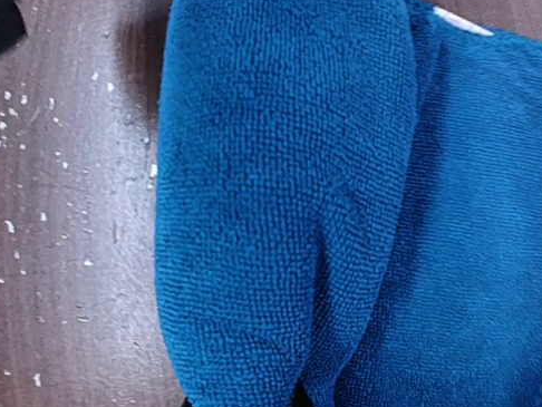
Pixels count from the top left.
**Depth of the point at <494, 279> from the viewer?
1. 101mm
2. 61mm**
1. 101mm

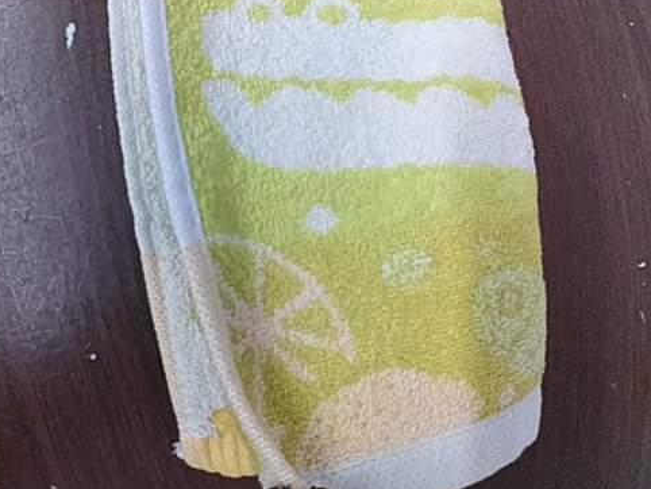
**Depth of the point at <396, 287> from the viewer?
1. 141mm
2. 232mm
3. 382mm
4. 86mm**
1. 141mm

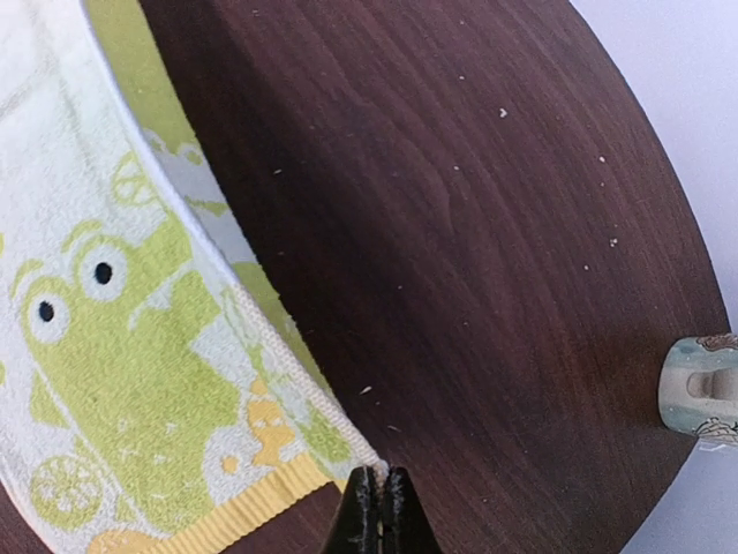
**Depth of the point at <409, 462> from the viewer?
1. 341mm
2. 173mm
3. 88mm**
2. 173mm

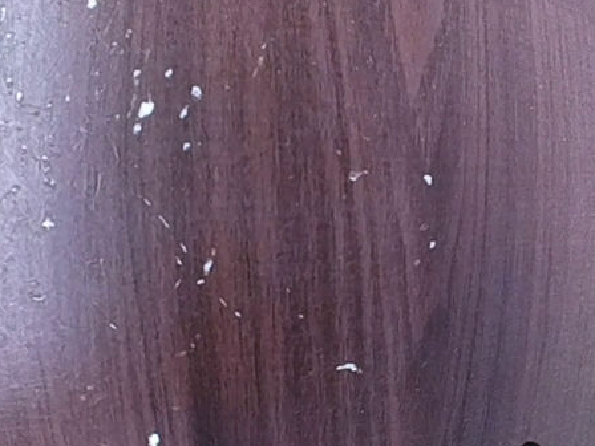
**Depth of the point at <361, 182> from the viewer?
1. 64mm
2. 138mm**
2. 138mm

